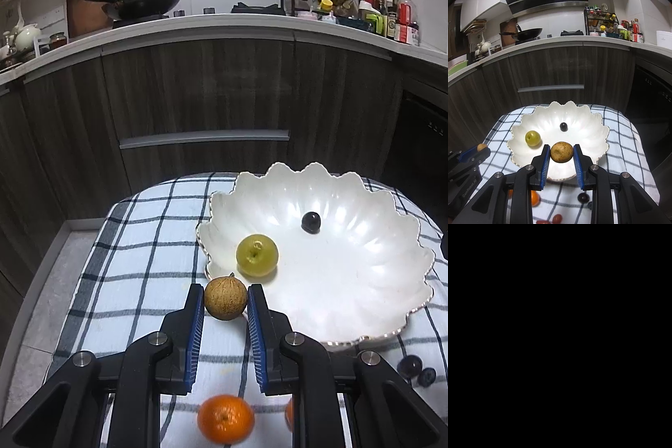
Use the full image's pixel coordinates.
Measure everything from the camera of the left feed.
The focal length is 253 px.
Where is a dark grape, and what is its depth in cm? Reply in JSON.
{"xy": [311, 222], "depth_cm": 33.8}
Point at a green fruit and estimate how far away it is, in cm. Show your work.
Location: (257, 255)
Opposite edges: (235, 256), (278, 256)
Size in pixels = 278 - 235 = 43 px
Actual size ≈ 4.7 cm
Depth = focal length * actual size / size in pixels = 253 * 4.7 / 43 = 27.7 cm
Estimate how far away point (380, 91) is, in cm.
65.9
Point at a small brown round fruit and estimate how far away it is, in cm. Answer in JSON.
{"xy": [226, 299], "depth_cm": 11.3}
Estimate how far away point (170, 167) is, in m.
0.87
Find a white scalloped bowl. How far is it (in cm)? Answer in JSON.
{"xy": [351, 289], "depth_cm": 27.2}
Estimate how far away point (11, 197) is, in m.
0.65
